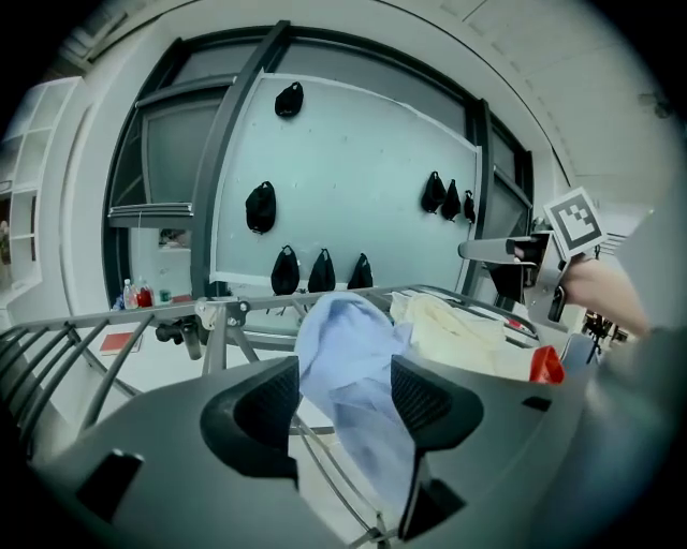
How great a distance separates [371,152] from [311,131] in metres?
0.34

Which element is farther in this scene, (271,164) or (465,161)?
(465,161)

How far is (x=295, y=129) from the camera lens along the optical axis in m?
0.65

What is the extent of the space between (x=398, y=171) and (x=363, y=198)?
285 mm

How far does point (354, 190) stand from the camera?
2.599 feet

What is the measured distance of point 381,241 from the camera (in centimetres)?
89.4

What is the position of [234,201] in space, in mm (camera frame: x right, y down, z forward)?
(-561, -381, 680)

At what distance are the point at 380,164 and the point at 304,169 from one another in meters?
0.41

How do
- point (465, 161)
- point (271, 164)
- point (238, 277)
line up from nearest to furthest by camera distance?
point (271, 164) < point (238, 277) < point (465, 161)

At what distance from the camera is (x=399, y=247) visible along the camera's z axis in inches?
36.42

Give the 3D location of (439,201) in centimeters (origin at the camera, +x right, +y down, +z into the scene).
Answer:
(55.6, -44.9, 83.4)

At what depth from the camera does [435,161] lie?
836 mm

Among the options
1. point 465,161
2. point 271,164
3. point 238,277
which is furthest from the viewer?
point 465,161

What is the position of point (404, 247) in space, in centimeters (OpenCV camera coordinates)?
(34.8, -17.5, 93.0)

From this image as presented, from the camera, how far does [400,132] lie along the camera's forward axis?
29.55 inches

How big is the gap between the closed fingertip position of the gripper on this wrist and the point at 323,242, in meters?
0.76

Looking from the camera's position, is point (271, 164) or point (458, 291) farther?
point (458, 291)

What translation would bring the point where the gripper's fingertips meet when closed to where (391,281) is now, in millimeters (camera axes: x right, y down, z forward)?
(269, -22, 857)

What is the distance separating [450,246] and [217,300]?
124.2cm

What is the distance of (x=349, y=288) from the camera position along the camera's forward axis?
897mm

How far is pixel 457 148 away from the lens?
841 mm

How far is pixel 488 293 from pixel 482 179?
1.24 meters

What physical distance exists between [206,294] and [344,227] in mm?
789

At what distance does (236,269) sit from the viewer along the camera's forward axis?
76.1cm

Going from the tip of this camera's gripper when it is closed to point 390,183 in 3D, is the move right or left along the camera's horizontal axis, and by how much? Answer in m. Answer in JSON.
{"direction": "right", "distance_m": 0.240}

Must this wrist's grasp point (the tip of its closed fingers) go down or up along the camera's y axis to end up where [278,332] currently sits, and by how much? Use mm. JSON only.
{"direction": "down", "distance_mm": 304}
